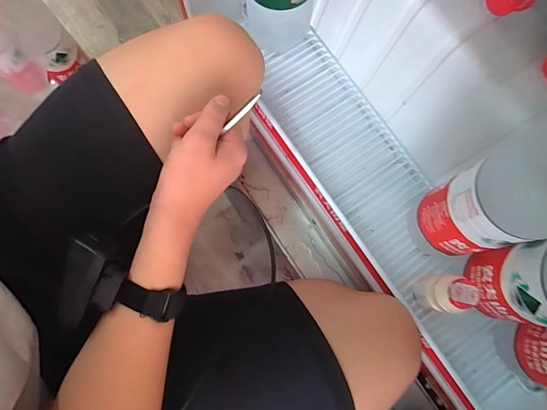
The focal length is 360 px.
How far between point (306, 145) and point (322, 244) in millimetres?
154

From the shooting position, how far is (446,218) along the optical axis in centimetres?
37.7

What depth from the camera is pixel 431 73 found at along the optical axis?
0.420m

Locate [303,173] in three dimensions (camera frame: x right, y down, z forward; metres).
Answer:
(0.041, -0.043, 0.490)

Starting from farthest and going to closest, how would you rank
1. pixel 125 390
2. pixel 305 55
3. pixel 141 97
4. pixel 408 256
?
pixel 305 55
pixel 408 256
pixel 141 97
pixel 125 390

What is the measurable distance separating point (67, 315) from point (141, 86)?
22.1 centimetres

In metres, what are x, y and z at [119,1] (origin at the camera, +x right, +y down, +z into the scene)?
(-0.343, -0.456, 0.808)

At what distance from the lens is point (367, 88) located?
0.508 metres

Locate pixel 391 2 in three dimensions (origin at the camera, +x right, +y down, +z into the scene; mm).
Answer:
(135, -232, 414)

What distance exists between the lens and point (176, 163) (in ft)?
1.025

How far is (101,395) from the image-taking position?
302mm

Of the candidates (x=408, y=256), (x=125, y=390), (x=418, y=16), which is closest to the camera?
(x=125, y=390)

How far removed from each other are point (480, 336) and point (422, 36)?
377 millimetres

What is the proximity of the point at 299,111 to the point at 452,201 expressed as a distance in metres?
0.248

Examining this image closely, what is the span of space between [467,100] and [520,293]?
211 mm

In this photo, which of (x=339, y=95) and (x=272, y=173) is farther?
(x=272, y=173)

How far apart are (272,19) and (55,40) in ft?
1.294

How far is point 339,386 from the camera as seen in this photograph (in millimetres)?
360

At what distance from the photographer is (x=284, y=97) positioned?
0.520 m

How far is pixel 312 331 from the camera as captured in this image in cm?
38.0

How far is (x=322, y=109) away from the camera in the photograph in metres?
0.521

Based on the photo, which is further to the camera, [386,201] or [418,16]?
[386,201]

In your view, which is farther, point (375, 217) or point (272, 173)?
point (272, 173)
